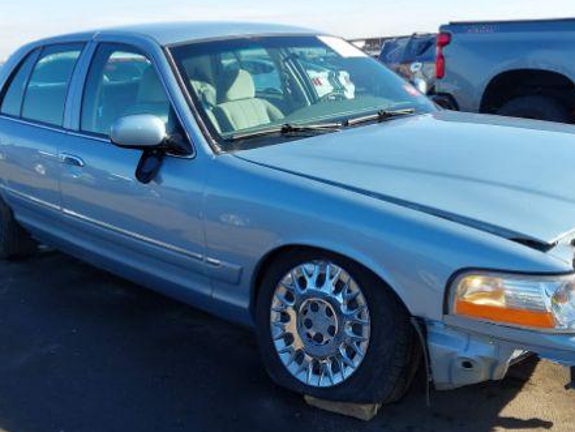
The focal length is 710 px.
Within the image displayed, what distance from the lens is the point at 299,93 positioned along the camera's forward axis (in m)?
3.93

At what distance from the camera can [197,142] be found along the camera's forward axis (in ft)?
11.0

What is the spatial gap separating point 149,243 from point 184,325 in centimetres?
68

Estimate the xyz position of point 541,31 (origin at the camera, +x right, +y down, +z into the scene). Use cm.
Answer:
(227, -164, 624)

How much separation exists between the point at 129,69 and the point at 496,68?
3.80 m

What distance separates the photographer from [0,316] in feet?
14.6

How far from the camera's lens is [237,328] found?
407 centimetres

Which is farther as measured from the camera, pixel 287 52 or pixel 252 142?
pixel 287 52

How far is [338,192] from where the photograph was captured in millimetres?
2824

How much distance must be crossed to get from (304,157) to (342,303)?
712mm

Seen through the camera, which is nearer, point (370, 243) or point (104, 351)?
point (370, 243)

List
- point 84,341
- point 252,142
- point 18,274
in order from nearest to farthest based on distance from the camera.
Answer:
point 252,142 → point 84,341 → point 18,274

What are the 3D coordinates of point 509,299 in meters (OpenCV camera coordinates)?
(0.75, 0.28, 2.35)

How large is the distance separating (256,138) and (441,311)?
4.47ft

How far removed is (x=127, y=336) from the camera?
404 centimetres

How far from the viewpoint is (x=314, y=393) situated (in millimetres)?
3010

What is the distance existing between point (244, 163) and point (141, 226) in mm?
791

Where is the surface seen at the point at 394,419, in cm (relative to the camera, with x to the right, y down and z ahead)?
(46, 88, 302)

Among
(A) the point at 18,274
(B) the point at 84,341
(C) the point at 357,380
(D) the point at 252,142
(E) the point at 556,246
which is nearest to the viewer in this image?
(E) the point at 556,246

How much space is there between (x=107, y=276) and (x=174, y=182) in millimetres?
1891

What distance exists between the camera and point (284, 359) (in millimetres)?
3133

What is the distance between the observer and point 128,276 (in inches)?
158
